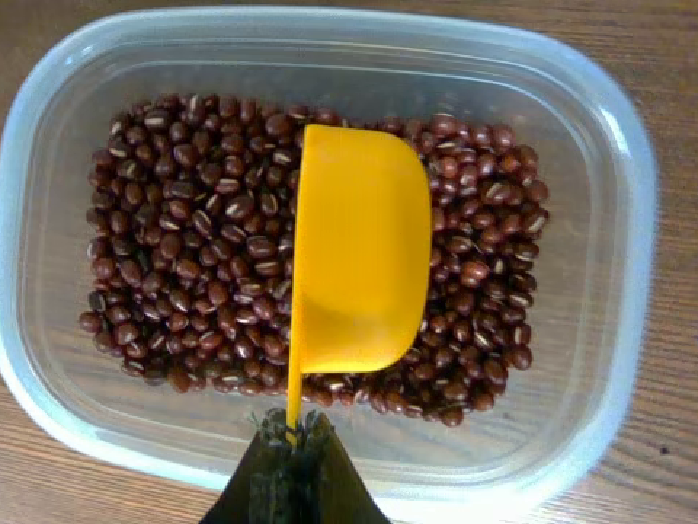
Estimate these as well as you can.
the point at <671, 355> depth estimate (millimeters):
182
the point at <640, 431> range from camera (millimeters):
182
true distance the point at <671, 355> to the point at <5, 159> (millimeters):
225
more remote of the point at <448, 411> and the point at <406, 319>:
point at <448, 411>
